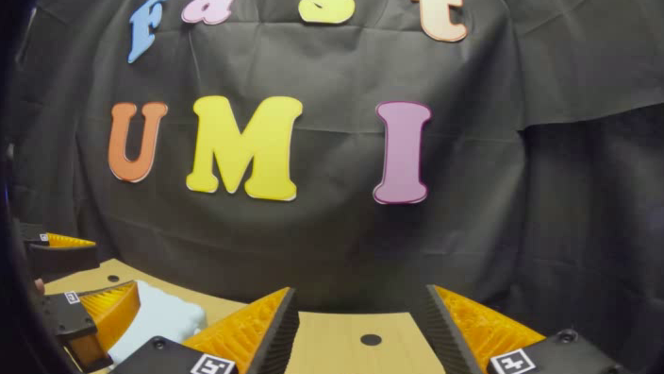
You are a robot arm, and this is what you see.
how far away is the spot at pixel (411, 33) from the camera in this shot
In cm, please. Around 90.3 cm.
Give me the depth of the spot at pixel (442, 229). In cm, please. Around 89.6 cm.
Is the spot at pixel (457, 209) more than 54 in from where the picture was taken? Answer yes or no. No.
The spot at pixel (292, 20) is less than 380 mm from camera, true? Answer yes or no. No.
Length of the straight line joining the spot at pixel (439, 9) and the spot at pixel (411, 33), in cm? Around 19.0 cm.
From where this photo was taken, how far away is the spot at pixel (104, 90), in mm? Around 932 mm.
